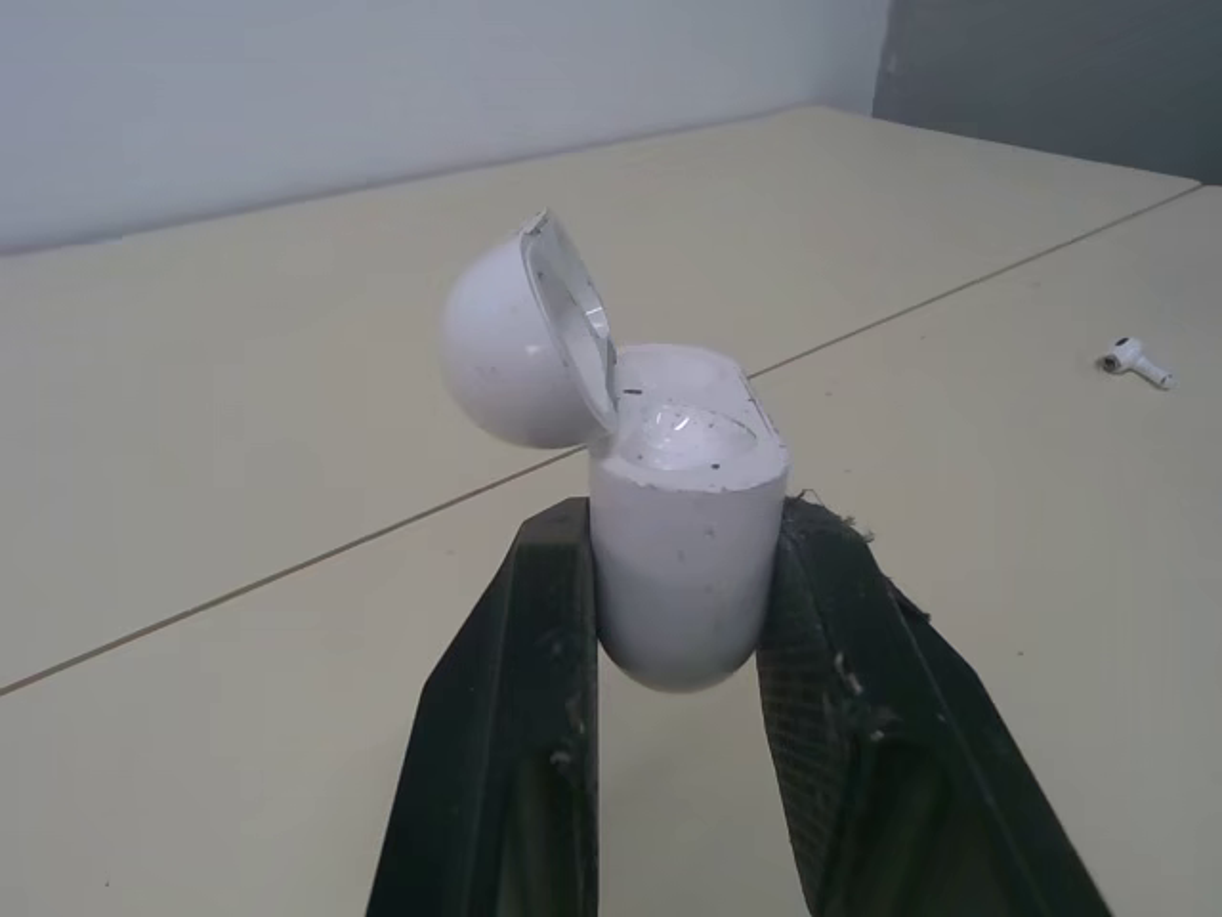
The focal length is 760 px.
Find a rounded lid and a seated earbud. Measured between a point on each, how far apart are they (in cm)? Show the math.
Rounded lid: pixel (527, 352), depth ≈ 6.8 cm
Seated earbud: pixel (1127, 358), depth ≈ 32.8 cm
Difference in the image plane ≈ 23.8 cm
Depth difference = 32.8 − 6.8 = 26.0 cm
Total distance = √(difference in the image plane² + depth difference²) = √(23.8² + 26.0²) = 35.2 cm
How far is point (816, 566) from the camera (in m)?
0.073
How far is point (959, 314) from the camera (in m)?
0.385
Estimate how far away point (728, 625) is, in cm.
7.8
